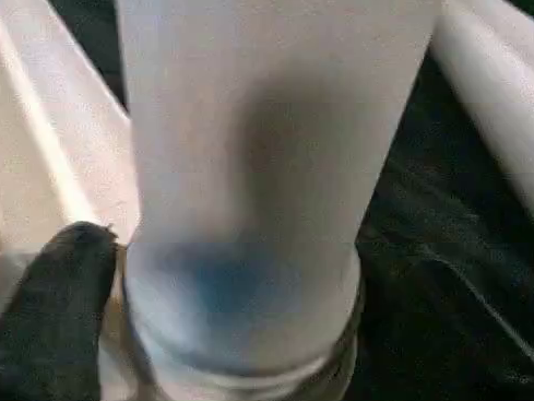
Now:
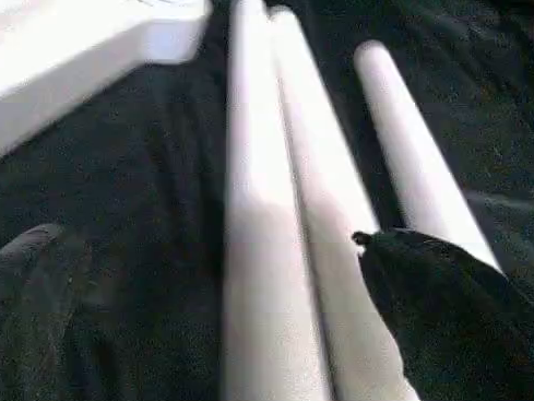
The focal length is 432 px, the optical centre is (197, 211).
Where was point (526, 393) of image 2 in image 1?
on the gripper
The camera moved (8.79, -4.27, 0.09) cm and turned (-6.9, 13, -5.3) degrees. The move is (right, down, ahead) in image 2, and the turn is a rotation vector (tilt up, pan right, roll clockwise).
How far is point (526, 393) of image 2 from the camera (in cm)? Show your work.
Match in image 1: it moves with the camera, so can't triangulate
Depth by eye: about 6.1 cm
